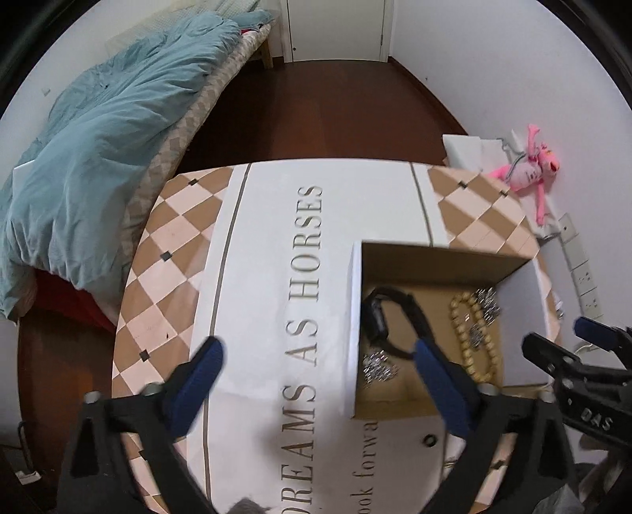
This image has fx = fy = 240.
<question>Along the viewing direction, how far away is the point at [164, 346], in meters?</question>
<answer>0.208 meters</answer>
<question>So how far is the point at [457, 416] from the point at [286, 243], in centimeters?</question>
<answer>22.3 centimeters</answer>
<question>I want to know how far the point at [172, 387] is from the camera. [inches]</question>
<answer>2.6 inches</answer>
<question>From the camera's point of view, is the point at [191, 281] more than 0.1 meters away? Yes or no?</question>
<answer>yes</answer>
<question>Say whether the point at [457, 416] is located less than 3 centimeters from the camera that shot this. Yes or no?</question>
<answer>no</answer>
